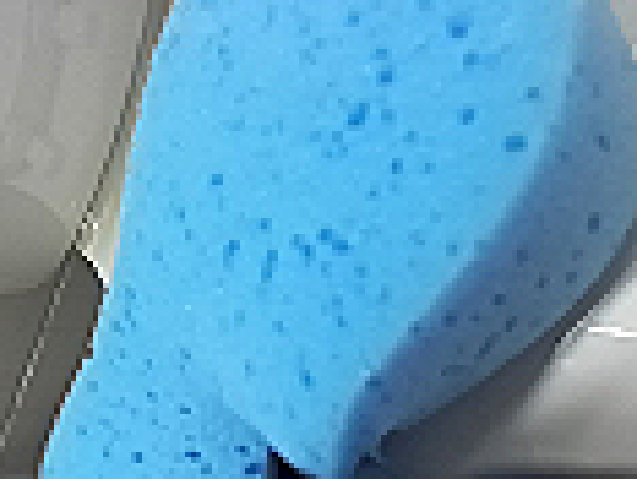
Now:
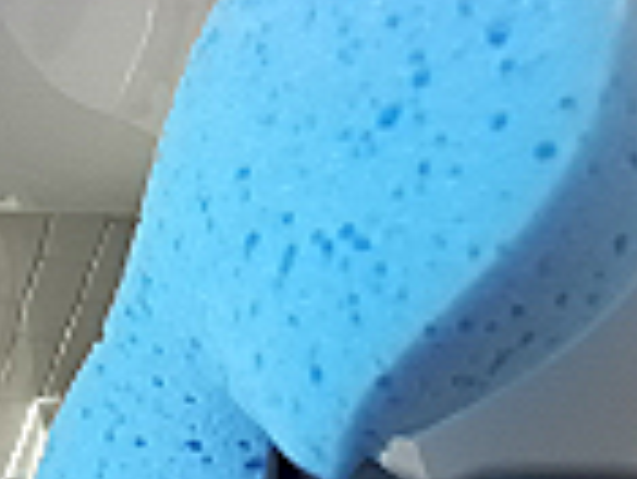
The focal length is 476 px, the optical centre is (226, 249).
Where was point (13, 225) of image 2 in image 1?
out of view
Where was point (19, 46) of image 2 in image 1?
out of view
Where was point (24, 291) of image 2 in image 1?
out of view
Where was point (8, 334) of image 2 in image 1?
out of view
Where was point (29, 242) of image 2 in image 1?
out of view
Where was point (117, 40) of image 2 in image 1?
out of view
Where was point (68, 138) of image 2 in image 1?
out of view
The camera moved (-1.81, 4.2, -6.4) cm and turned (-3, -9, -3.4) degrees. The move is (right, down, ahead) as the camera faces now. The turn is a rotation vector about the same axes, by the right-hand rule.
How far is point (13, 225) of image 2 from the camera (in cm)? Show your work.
Same point in image 1: out of view, so can't triangulate
Estimated depth ~ 63.2 cm
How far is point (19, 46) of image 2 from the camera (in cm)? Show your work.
Same point in image 1: out of view, so can't triangulate
Estimated depth ~ 34.9 cm
